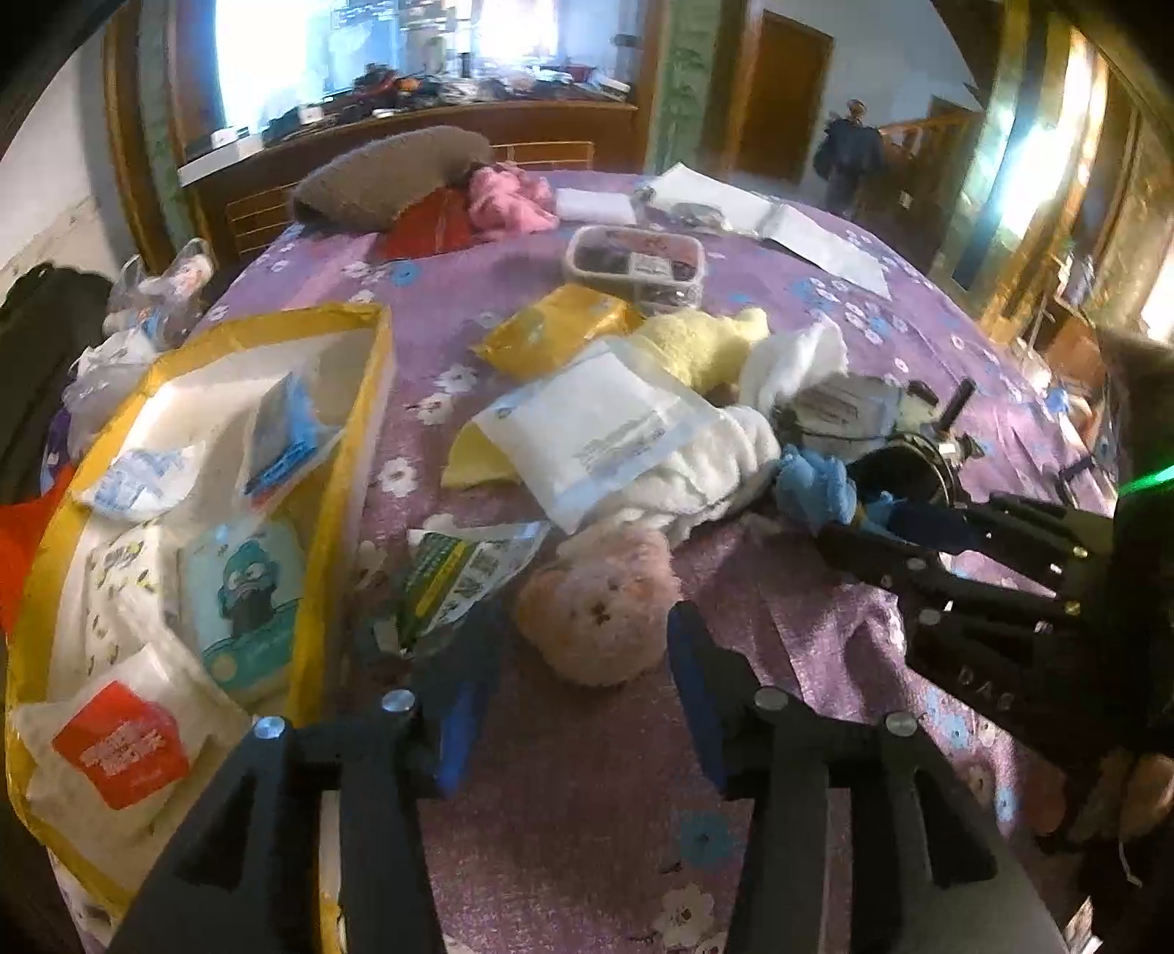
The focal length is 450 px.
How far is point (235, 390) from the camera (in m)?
0.215
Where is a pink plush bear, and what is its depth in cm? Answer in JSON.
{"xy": [593, 610], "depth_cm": 13.9}
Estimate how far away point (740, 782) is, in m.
0.063
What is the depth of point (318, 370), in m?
0.223
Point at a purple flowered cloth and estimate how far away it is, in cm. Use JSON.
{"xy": [585, 833], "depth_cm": 11.7}
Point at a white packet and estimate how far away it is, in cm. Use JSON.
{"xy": [580, 432], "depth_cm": 17.7}
